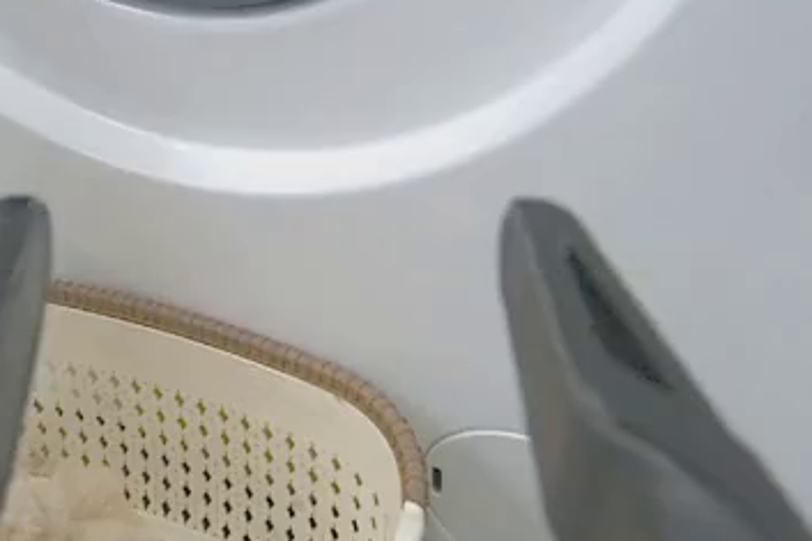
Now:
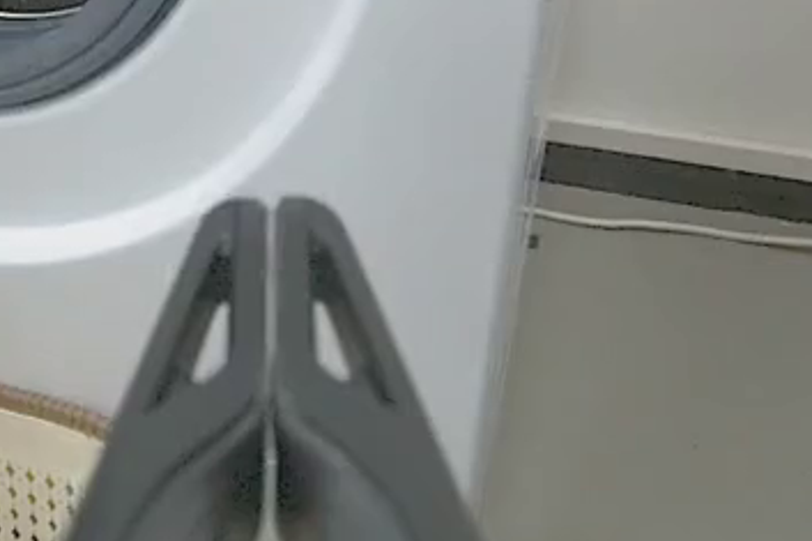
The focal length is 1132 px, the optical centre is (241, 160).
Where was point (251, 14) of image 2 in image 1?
out of view
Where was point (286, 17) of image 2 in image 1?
out of view
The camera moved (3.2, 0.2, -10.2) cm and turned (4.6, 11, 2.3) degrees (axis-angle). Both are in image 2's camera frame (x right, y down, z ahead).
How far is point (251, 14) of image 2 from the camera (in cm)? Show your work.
In image 1: out of view, so can't triangulate
Depth by eye ≈ 48.0 cm
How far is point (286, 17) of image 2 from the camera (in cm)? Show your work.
In image 1: out of view, so can't triangulate
Depth by eye ≈ 47.5 cm
